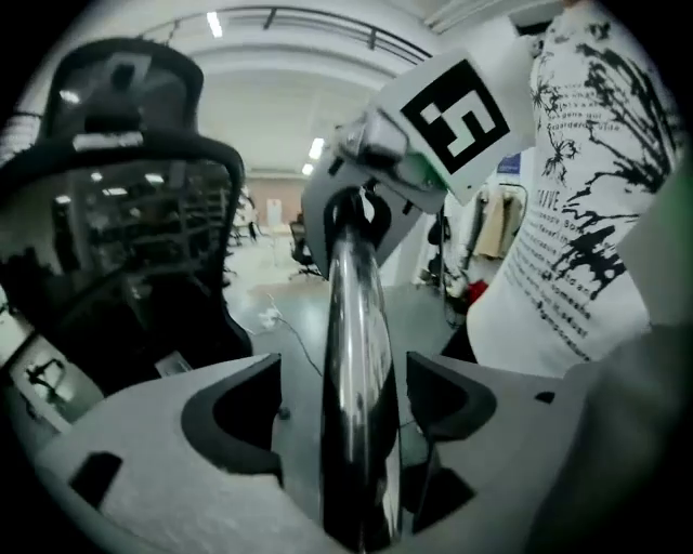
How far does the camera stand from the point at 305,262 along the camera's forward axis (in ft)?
8.708

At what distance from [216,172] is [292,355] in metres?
1.148

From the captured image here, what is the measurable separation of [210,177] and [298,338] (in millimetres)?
1232

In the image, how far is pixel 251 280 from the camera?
2.710 metres

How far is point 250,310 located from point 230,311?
0.672 feet

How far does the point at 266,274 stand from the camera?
3049 mm

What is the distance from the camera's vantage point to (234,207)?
1.039ft

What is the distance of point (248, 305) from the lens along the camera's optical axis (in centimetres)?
152.5

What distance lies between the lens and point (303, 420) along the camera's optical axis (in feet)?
2.209

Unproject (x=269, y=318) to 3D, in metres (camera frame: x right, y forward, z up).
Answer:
(-0.696, 1.371, -0.385)

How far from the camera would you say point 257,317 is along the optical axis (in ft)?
4.522

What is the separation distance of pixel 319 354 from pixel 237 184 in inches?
45.28

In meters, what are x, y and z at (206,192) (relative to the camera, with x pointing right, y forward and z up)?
(-0.288, 0.253, 0.174)

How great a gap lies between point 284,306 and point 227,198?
1.452 metres

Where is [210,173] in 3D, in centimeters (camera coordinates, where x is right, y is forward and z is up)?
(-27.5, 24.2, 20.9)

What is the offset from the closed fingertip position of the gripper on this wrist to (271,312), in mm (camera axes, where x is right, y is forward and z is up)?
(-726, 1357, -292)

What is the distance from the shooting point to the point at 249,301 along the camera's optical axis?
5.227 ft

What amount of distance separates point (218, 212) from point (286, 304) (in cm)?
147.7

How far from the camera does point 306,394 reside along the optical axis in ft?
2.693
